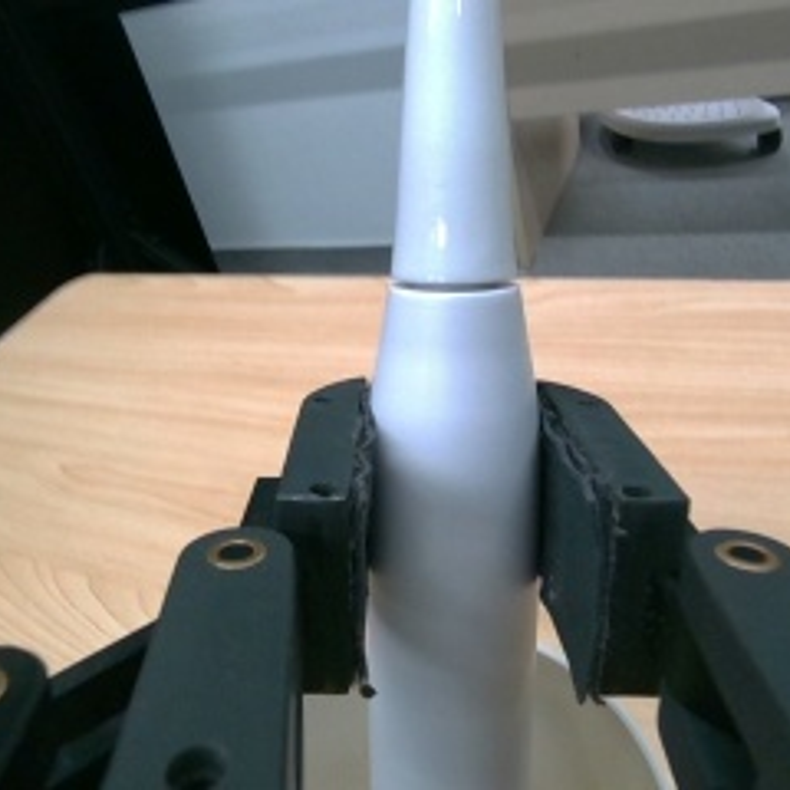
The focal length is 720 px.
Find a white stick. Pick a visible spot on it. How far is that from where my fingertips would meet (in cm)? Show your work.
Where the fingertips would meet: at (447, 436), depth: about 11.2 cm
White stick: at (452, 623), depth: about 9.1 cm
Ahead = object depth - fingertip depth = 9.1 - 11.2 = -2.1 cm
Right of the fingertips: about -0.1 cm
Down from the fingertips: about 2.3 cm
Total distance = sqrt(ahead^2 + right^2 + down^2) = sqrt((-2.1)^2 + (-0.1)^2 + 2.3^2) = 3.1 cm
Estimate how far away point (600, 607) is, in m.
0.074
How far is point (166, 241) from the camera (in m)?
1.602
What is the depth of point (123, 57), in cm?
137.9
